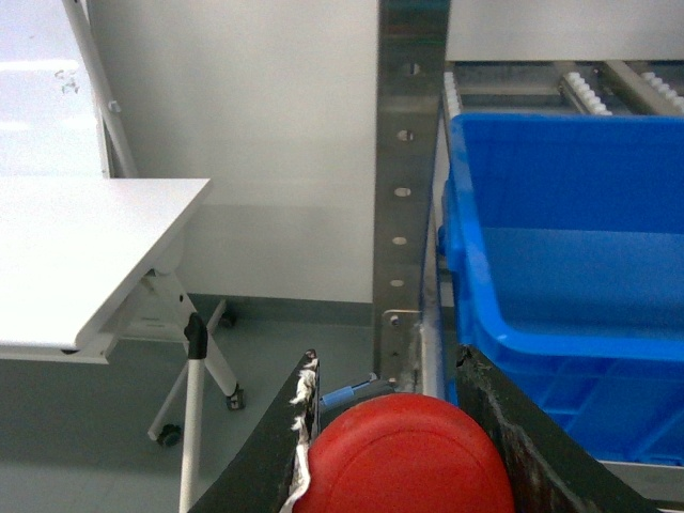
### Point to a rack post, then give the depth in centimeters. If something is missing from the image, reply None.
(x=413, y=159), 36.1 cm

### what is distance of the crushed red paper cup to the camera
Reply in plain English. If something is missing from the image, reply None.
None

